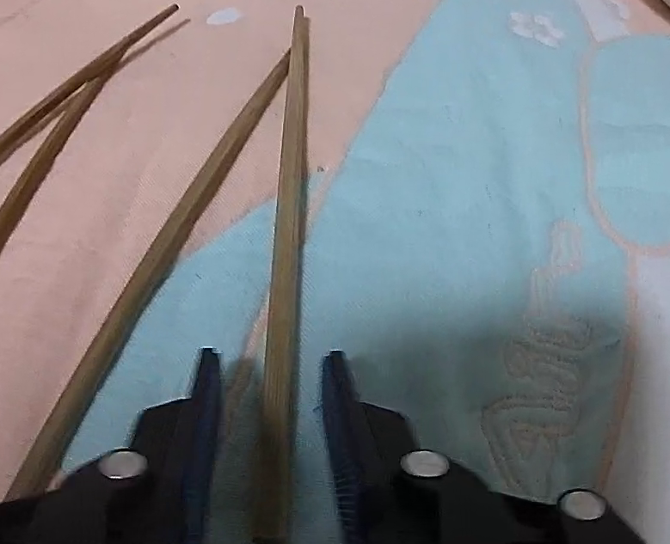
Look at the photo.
How far does pixel [158, 188] lie from the point of view of this shot? Round it.
=> 0.18 meters
How much extra depth does pixel [389, 176] have over pixel [33, 486]? Round it.
=> 0.07 meters
Quick check: how far is pixel [501, 129] from pixel [33, 486]? Round it.
=> 0.20 meters
